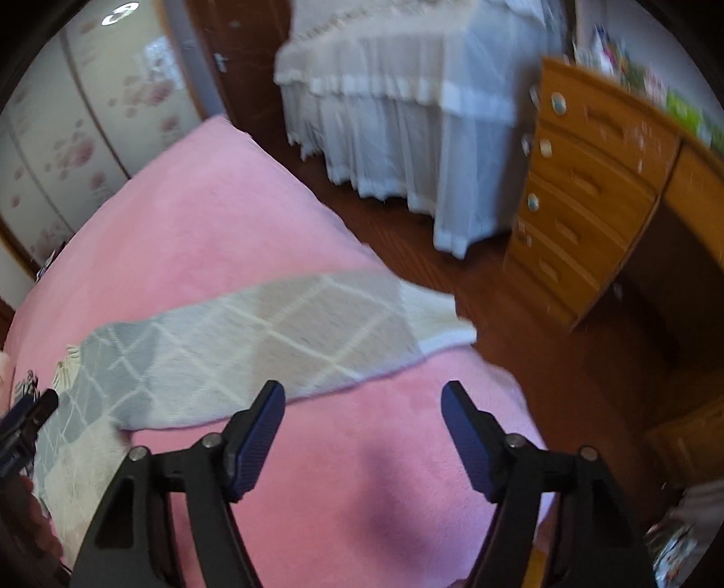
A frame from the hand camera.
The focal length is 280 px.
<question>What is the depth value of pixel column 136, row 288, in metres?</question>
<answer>~0.354 m.</answer>
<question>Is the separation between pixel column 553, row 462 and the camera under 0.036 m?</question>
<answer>No.</answer>
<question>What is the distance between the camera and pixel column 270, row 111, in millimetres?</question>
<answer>~2080 mm.</answer>
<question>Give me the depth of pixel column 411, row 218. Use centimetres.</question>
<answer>~109.0 cm.</answer>
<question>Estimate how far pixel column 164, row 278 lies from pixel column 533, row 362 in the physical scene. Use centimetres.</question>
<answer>~92.0 cm.</answer>
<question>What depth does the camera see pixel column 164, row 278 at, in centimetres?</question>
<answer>~34.3 cm.</answer>
